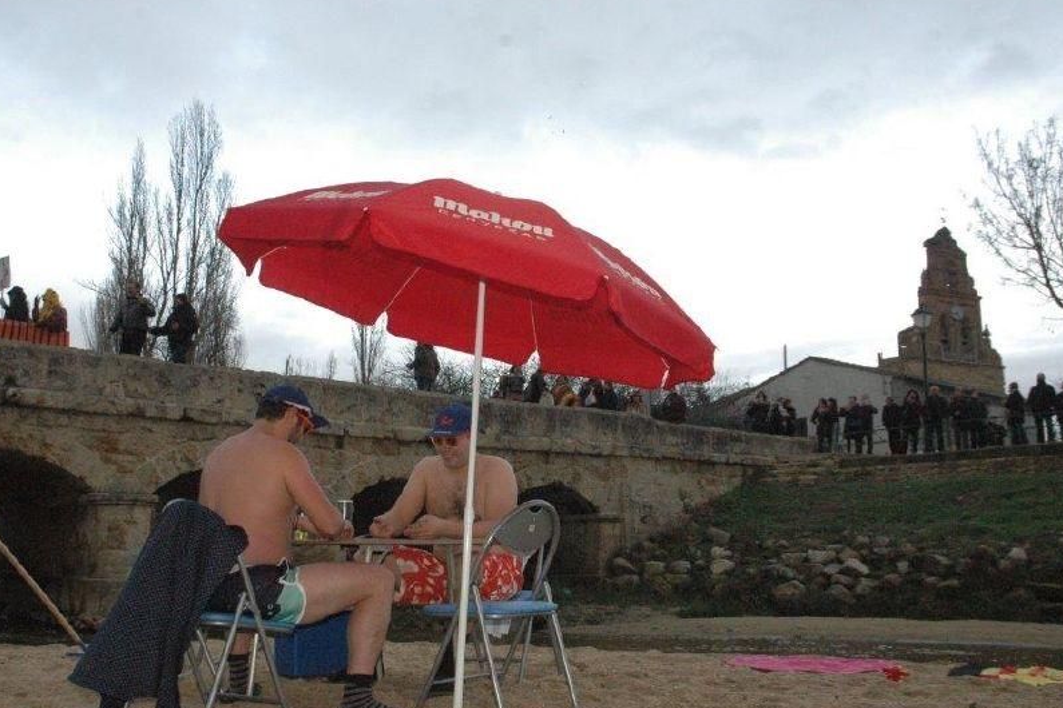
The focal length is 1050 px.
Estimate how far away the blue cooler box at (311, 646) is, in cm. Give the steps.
Endpoints: (273, 646), (347, 646)
Real size ≈ 29.7 cm
Apparent size = 347 − 273 = 74 px
Depth = focal length × real size ÷ apparent size = 1050 × 29.7 ÷ 74 = 421.4 cm
